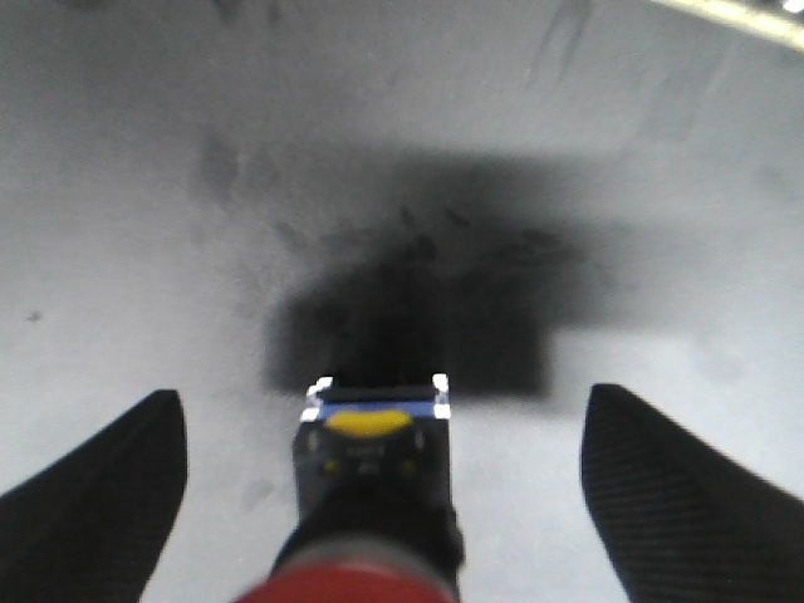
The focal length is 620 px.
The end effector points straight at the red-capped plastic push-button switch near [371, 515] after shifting 0.003 m left and 0.005 m down.
